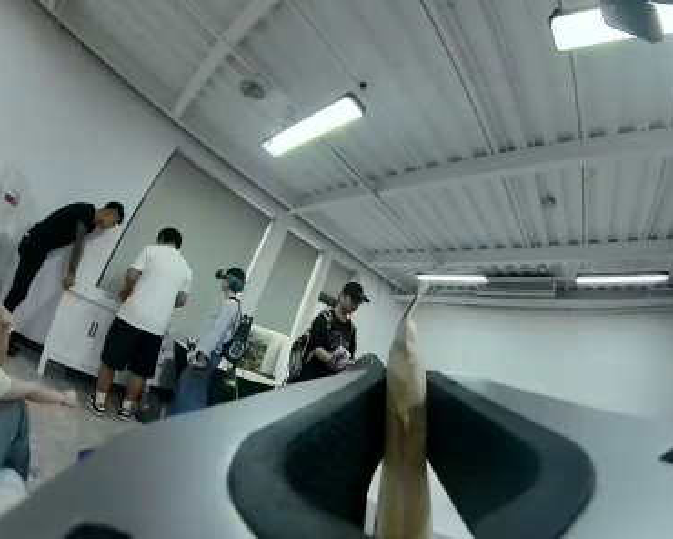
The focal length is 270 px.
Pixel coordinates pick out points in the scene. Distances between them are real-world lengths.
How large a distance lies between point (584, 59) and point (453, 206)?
193.0cm

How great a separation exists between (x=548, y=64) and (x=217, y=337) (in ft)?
9.803

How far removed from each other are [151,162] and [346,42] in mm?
2395

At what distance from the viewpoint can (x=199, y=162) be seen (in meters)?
3.046

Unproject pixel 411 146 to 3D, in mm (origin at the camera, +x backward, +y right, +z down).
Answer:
(-2178, 628, -1073)

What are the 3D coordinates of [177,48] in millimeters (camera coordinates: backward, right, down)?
(-1938, -1535, -1886)

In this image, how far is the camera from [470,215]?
2.765 metres

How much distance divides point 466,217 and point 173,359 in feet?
11.181

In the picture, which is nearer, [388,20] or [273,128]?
[388,20]

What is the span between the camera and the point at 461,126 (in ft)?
5.831

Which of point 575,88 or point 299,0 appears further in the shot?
point 299,0

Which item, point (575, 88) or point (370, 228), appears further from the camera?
point (370, 228)

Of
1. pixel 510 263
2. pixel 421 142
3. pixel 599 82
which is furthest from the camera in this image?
pixel 510 263

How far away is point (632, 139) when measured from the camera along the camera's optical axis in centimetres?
106.9

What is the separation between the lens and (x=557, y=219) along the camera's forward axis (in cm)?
222.9

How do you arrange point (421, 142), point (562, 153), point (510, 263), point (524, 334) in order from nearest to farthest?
point (562, 153) → point (421, 142) → point (510, 263) → point (524, 334)

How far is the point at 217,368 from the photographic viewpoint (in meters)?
2.311

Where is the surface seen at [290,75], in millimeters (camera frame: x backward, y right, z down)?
(-1917, -432, -1514)

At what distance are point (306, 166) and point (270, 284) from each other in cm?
164.4

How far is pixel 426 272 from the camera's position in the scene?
4232 mm

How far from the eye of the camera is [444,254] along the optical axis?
3.712 meters

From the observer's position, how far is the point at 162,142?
273.2 cm

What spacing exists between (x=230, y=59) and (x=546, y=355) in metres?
5.188
